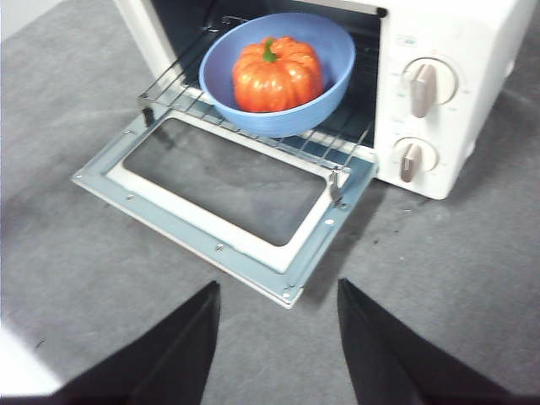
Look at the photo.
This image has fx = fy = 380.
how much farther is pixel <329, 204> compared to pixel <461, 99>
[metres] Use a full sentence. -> The additional distance from the camera to pixel <329, 204>, beyond pixel <461, 99>, is 0.095m.
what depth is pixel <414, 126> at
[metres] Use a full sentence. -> The distance between the lens and pixel <414, 126> is 0.295m.
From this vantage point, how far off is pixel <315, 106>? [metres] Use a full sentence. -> The camera sees pixel <315, 106> at a depth of 0.304m.
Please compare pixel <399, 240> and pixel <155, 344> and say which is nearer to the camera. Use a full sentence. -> Between pixel <399, 240> and pixel <155, 344>, the one more in the foreground is pixel <155, 344>.
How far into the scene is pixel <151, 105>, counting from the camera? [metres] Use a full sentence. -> Looking through the camera, pixel <151, 105> is about 0.514m away.
